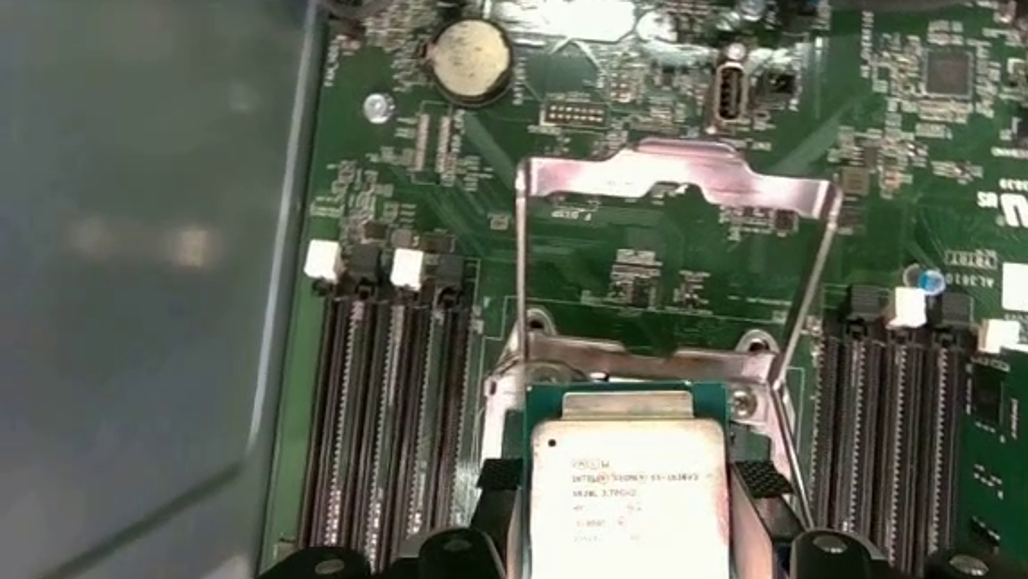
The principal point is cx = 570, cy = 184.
Express the location of the round battery relative to the camera as a 3D vector in cm, with the axes being x right, y down, z forward.
(-2.6, -3.2, 18.0)
